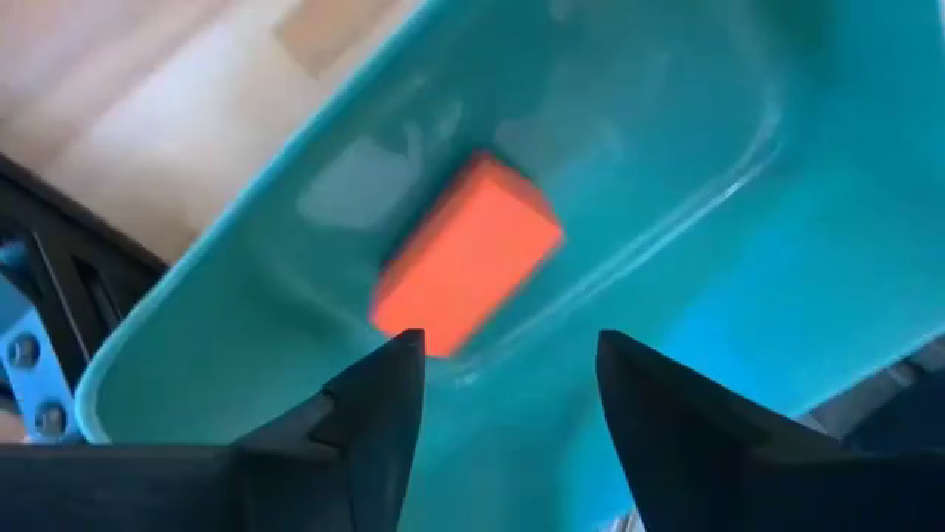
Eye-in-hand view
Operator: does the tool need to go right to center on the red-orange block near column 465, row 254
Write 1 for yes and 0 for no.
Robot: 0
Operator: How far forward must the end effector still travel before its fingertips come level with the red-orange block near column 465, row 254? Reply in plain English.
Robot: For the fingertips to be even with the red-orange block near column 465, row 254, the arm must advance 3.7cm.
